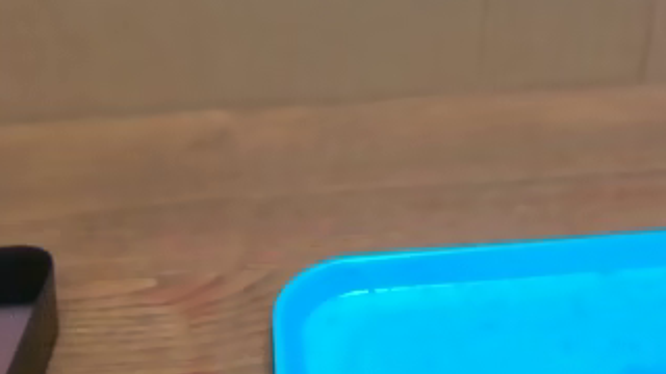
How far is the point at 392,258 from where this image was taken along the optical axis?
0.379m

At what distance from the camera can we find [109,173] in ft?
1.685

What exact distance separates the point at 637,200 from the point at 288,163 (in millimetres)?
241

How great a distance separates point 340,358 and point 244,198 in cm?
17.4

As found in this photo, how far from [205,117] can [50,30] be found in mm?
155

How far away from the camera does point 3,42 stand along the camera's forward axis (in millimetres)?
582

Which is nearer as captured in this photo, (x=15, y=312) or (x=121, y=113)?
(x=15, y=312)

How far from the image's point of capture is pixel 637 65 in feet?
2.050

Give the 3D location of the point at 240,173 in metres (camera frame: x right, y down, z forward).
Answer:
(-0.071, -0.010, 0.505)

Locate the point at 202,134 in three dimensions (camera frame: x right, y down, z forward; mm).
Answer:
(-111, -45, 566)

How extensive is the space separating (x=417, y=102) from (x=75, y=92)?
310 millimetres

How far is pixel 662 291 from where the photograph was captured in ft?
1.208

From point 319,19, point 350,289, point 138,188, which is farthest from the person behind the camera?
point 319,19

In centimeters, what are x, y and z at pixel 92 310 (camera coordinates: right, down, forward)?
(-13.7, 7.0, 37.2)

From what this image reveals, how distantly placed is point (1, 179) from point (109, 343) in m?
0.233

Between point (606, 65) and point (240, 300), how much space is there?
42.1 centimetres

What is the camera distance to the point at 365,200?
46.6 centimetres

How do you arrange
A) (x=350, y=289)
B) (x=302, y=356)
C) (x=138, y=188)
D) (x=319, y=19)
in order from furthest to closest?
(x=319, y=19) → (x=138, y=188) → (x=350, y=289) → (x=302, y=356)

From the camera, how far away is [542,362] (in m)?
0.327

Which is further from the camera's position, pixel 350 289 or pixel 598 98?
pixel 598 98

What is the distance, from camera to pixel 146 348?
0.345m

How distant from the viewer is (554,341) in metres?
0.339
